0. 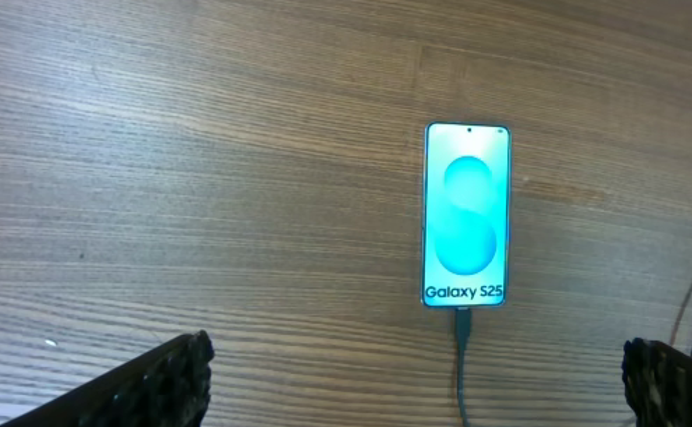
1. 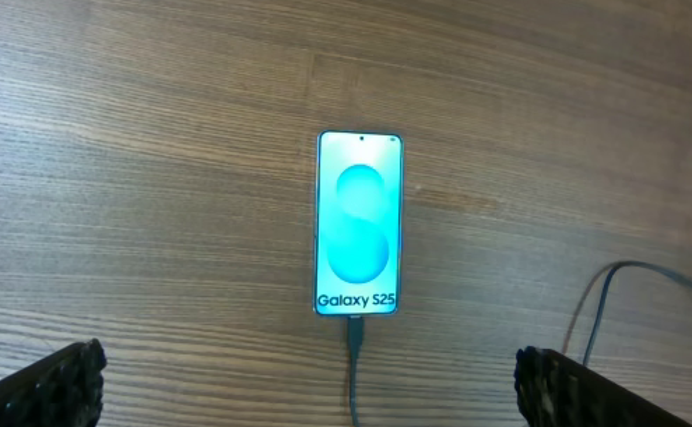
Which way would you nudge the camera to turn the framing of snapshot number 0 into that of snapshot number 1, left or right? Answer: right
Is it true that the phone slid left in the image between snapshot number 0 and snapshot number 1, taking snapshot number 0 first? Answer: yes
